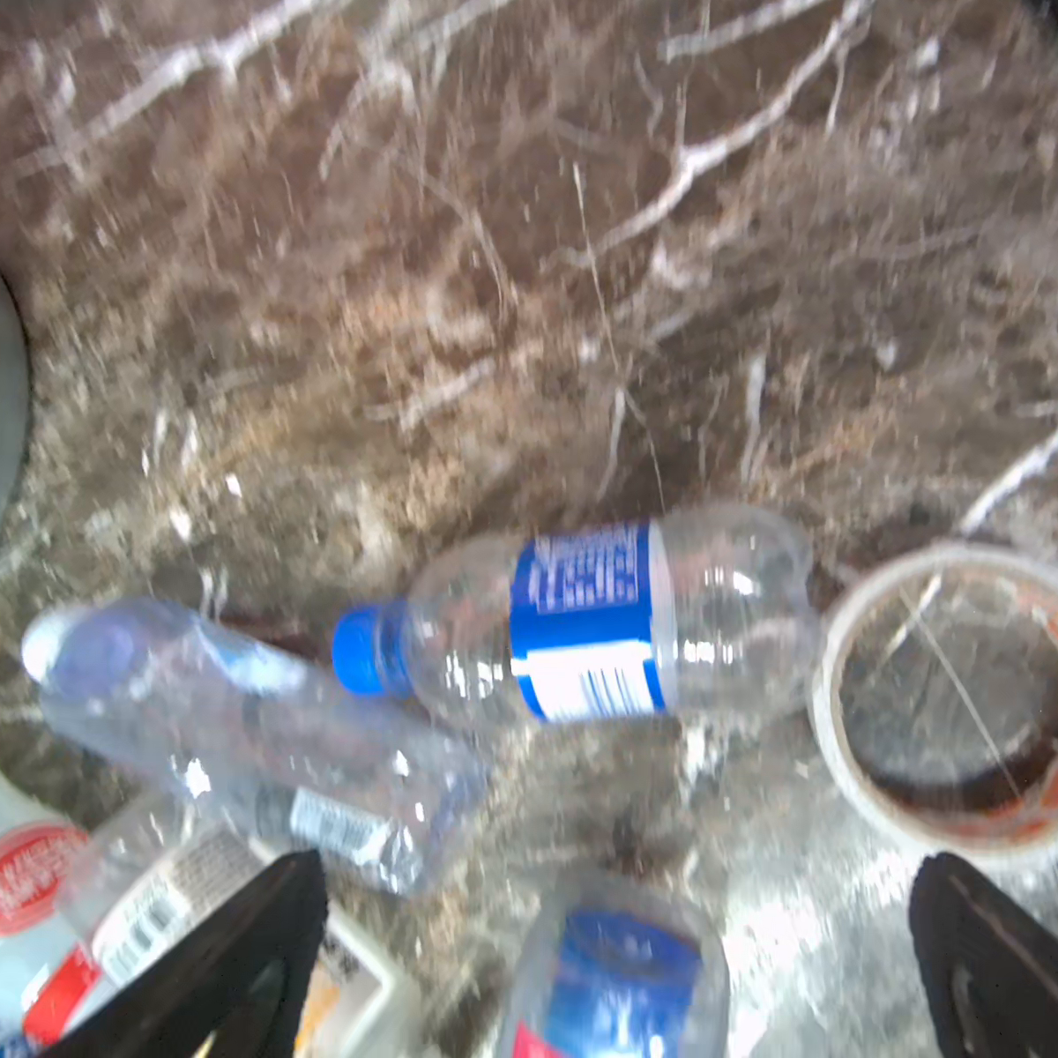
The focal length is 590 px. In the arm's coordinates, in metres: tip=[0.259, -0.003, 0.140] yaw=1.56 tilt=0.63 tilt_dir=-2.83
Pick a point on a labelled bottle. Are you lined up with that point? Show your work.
Labelled bottle: pixel (636, 619)
Where the gripper would land if it went straight down: (687, 742)
Gap right in the image ≈ -0.007 m
Gap up in the image ≈ 0.041 m
Image right, in the arm's axes = (cos(yaw), sin(yaw)) = (cos(1.56), sin(1.56)) = (0.011, 1.000)
Image up, in the arm's axes = (-sin(yaw), cos(yaw)) = (-1.000, 0.011)
Move = gap right * image right + gap up * image up = -0.007 * (0.011, 1.000) + 0.041 * (-1.000, 0.011) = (-0.041, -0.007) m
Target = tip + move = (0.259, -0.003) + (-0.041, -0.007) = (0.218, -0.010) m
Distance to move = sqrt((-0.041)^2 + (-0.007)^2) = 0.042 m
Lined up (within 0.02 m)? 0.042 >= 0.02, so no
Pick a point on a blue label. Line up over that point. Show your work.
Blue label: pixel (583, 578)
Where the gripper would land if it went straight down: (687, 742)
Gap right in the image ≈ -0.024 m
Gap up in the image ≈ 0.052 m
Image right, in the arm's axes = (cos(yaw), sin(yaw)) = (cos(1.56), sin(1.56)) = (0.011, 1.000)
Image up, in the arm's axes = (-sin(yaw), cos(yaw)) = (-1.000, 0.011)
Move = gap right * image right + gap up * image up = -0.024 * (0.011, 1.000) + 0.052 * (-1.000, 0.011) = (-0.052, -0.023) m
Target = tip + move = (0.259, -0.003) + (-0.052, -0.023) = (0.207, -0.026) m
Distance to move = sqrt((-0.052)^2 + (-0.023)^2) = 0.057 m
Lined up already (within 0.02 m)? 0.057 >= 0.02, so no
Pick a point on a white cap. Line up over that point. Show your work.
White cap: pixel (42, 641)
Where the gripper would land if it went straight down: (687, 742)
Gap right in the image ≈ -0.242 m
Gap up in the image ≈ 0.034 m
Image right, in the arm's axes = (cos(yaw), sin(yaw)) = (cos(1.56), sin(1.56)) = (0.011, 1.000)
Image up, in the arm's axes = (-sin(yaw), cos(yaw)) = (-1.000, 0.011)
Move = gap right * image right + gap up * image up = -0.242 * (0.011, 1.000) + 0.034 * (-1.000, 0.011) = (-0.037, -0.242) m
Target = tip + move = (0.259, -0.003) + (-0.037, -0.242) = (0.222, -0.245) m
Distance to move = sqrt((-0.037)^2 + (-0.242)^2) = 0.245 m
Lined up already (within 0.02 m)? 0.245 >= 0.02, so no
